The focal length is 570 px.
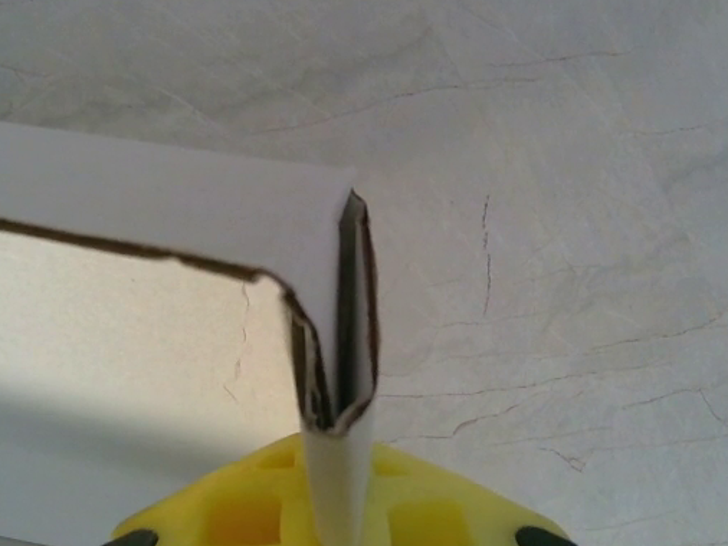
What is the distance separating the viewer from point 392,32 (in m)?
0.208

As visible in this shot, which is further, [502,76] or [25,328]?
[502,76]

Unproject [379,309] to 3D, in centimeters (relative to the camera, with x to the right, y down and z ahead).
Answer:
(0.5, 1.3, 20.9)

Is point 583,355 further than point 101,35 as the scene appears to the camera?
Yes

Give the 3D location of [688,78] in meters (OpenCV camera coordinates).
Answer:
(0.137, -0.083, 0.245)

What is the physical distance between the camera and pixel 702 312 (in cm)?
24.9

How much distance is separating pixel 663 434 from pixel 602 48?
16.2 centimetres

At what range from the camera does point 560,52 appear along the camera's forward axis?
22.8 centimetres

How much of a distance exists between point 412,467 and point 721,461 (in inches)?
9.18

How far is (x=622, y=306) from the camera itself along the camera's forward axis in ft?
0.782

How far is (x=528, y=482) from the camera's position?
228mm

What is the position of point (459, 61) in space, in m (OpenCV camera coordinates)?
(0.036, -0.081, 0.216)

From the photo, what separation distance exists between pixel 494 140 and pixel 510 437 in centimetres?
11.6

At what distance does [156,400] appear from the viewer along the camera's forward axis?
0.591ft

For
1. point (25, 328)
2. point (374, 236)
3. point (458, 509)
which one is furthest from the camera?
point (374, 236)

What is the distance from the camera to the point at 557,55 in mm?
228

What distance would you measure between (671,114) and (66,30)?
0.237m

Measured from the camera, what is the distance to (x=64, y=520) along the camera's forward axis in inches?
7.21

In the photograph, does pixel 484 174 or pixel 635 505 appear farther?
pixel 635 505

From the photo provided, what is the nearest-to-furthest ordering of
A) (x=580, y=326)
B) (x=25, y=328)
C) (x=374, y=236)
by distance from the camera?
(x=25, y=328) → (x=374, y=236) → (x=580, y=326)

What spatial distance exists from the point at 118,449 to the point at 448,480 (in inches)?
5.68

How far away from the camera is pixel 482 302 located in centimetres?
22.1

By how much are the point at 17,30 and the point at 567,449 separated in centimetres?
25.2
